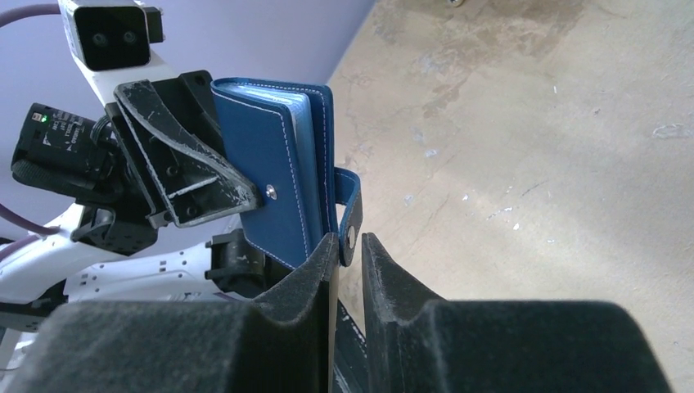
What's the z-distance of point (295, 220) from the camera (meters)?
0.19
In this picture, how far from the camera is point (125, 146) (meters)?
0.24
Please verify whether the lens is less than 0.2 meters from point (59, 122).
no
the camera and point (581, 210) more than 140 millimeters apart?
yes
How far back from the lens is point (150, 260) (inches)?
19
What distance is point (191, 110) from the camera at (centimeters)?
25
